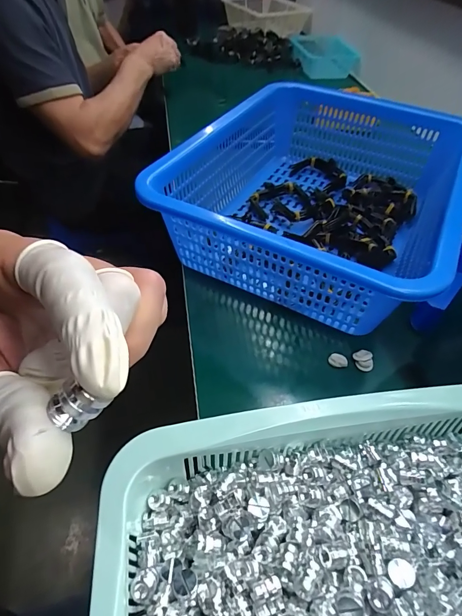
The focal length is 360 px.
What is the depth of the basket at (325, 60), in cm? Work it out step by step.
Edges: (294, 56), (360, 56)
Actual span ≈ 20.4 cm
Span in pixels = 360 - 294 = 66 px
Distance from the camera = focal length · actual span / span in pixels = 360 · 20.4 / 66 = 111.3 cm
